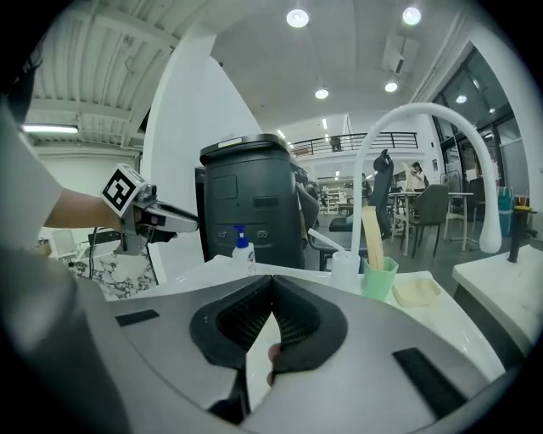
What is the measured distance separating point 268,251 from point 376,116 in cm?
687.6

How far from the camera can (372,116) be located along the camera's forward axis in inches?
150.32

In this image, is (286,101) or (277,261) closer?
(277,261)

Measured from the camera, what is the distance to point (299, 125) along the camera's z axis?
5181mm

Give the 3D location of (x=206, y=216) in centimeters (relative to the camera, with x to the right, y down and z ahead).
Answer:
(-39.5, 2.0, 71.6)

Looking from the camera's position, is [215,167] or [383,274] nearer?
[383,274]

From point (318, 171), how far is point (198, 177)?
5.462 m

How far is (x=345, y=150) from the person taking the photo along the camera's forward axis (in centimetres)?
475.2

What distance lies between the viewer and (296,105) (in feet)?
14.814

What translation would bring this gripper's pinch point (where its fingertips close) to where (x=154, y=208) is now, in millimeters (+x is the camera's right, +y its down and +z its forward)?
(-206, -61, 77)

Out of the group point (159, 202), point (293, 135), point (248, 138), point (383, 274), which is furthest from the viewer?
point (293, 135)

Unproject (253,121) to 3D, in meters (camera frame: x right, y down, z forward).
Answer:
(-0.513, -2.426, 2.947)

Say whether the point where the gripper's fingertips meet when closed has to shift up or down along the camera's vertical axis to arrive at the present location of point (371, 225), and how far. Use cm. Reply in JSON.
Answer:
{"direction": "up", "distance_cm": 2.6}

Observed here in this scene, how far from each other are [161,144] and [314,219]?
2.882ft

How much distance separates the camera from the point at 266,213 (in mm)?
619

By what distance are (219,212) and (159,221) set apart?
506mm

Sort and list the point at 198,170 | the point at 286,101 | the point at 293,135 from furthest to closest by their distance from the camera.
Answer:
the point at 293,135 > the point at 286,101 > the point at 198,170

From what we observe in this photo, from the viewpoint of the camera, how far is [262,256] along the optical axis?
0.639 m

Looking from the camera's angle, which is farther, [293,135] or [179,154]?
[293,135]

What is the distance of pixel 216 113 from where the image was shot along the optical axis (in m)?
1.725

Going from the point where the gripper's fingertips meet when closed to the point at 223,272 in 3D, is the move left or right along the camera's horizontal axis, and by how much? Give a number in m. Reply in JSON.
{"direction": "left", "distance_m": 0.152}

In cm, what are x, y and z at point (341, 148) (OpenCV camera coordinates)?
(305.7, -287.6, 495.4)

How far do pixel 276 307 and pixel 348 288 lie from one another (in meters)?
0.209

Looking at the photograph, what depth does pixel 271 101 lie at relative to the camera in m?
4.436

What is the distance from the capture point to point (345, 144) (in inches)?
188.09

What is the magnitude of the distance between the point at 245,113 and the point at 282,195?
309.9cm

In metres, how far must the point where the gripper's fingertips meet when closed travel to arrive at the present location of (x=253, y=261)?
0.239
